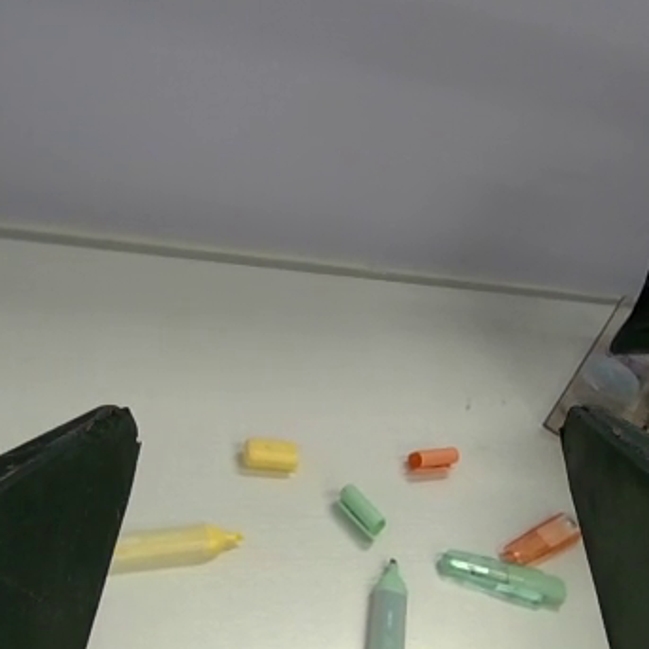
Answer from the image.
| fingertip approach distance the marker seen at (390,596) (m) | 0.102 |
| distance, fingertips to the yellow highlighter seen at (184,545) (m) | 0.375 |
| the marker seen at (390,596) lateral side vs the fingertips | right |
